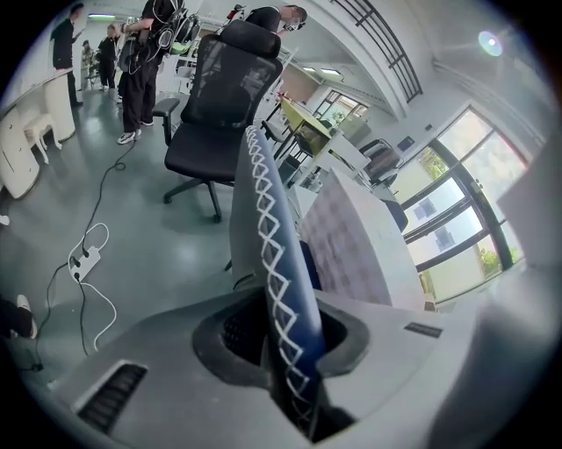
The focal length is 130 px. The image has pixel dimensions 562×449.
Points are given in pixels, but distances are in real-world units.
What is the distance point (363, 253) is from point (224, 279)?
2.485 ft

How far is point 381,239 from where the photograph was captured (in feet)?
1.193

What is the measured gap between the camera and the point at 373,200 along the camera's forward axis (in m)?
0.581

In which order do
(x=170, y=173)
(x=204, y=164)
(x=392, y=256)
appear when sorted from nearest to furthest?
(x=392, y=256) < (x=204, y=164) < (x=170, y=173)

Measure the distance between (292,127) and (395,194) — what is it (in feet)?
11.205

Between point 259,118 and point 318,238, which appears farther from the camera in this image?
point 259,118

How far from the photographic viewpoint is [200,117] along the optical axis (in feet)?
1.967

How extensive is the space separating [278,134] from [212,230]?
73.2 centimetres

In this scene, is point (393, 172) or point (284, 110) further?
point (393, 172)

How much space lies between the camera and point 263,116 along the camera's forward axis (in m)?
2.466

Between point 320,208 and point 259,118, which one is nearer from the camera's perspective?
point 320,208

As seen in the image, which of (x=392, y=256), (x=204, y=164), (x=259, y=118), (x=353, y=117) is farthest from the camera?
(x=353, y=117)

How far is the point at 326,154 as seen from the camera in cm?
70.2

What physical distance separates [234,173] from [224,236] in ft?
1.480

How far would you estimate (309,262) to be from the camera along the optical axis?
0.467 meters

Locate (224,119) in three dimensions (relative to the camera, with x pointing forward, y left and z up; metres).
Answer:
(0.680, 0.360, 0.679)

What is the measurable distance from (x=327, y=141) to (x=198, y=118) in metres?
1.384

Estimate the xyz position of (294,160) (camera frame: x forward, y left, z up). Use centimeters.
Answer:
(141.4, -16.0, 73.3)

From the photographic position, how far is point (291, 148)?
1.742 metres

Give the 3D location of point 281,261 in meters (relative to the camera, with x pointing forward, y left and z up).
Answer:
(0.068, 0.000, -0.019)

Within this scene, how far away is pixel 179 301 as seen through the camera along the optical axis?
55.9 centimetres

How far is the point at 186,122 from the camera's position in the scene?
1.906ft

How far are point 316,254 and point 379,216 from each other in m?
0.339
